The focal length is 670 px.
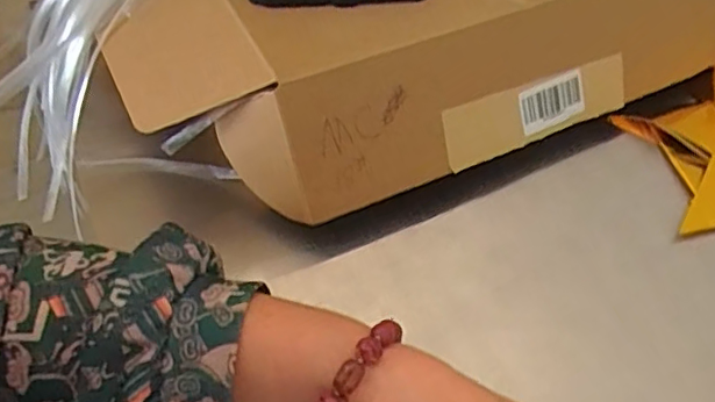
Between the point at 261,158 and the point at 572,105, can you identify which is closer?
the point at 261,158

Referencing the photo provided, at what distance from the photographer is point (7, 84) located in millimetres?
436

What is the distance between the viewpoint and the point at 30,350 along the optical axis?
0.29 meters

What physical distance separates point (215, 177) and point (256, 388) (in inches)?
6.50

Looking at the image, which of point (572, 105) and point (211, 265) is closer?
point (211, 265)

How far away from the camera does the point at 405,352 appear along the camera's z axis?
28.0cm

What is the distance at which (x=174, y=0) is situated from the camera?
39.8 centimetres

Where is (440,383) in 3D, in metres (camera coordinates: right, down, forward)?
(0.033, 0.072, 0.267)

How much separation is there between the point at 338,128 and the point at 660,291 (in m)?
0.21

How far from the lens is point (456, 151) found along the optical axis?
0.40 metres

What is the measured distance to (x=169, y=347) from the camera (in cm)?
28.2

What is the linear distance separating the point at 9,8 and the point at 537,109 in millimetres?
392

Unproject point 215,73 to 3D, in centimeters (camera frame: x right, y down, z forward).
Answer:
(-7.6, -6.9, 35.9)

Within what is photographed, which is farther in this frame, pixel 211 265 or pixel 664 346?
pixel 664 346

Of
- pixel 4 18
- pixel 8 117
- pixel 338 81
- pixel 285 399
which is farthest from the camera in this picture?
pixel 8 117

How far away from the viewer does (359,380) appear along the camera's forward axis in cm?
26.6

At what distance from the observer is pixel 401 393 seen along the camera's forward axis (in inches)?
10.42

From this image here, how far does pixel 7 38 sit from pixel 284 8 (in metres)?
0.26

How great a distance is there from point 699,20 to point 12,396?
45.7cm

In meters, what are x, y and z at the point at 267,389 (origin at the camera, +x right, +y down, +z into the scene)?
(-0.037, 0.079, 0.284)

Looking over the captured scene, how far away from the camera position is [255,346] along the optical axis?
280mm

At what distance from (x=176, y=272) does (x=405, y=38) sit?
17.7cm

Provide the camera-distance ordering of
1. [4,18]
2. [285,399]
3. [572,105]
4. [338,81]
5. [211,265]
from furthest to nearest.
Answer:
[4,18] > [572,105] > [338,81] > [211,265] > [285,399]
